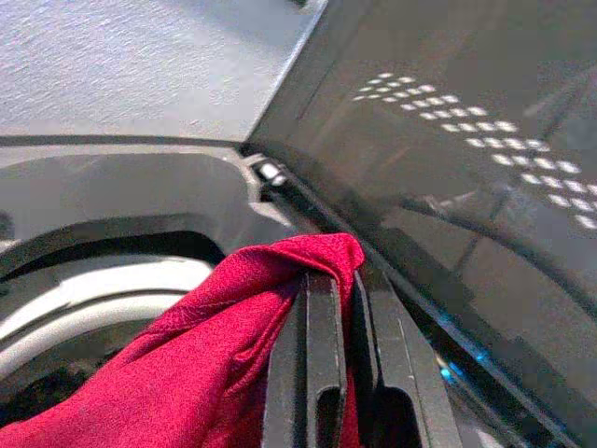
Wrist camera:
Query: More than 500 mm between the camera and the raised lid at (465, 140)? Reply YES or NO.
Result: NO
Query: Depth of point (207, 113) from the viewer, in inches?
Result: Around 18.6 in.
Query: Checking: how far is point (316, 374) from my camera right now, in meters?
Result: Its depth is about 0.067 m.
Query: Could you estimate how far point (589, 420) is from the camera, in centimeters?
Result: 24.8 cm or so.
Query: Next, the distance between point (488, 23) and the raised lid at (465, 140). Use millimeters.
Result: roughly 83 mm
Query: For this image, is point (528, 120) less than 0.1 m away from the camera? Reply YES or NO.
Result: NO
